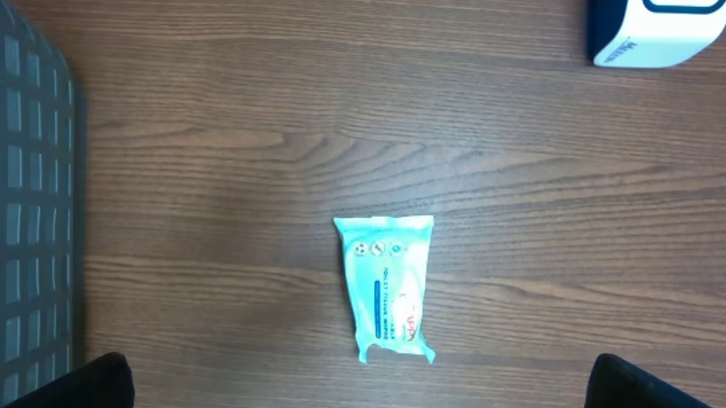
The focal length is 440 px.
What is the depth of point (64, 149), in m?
0.344
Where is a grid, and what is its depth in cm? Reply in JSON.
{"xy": [0, 216], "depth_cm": 26.1}
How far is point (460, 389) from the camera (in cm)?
40.5
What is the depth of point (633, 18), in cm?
35.3
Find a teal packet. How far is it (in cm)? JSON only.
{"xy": [384, 241], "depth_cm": 37.8}
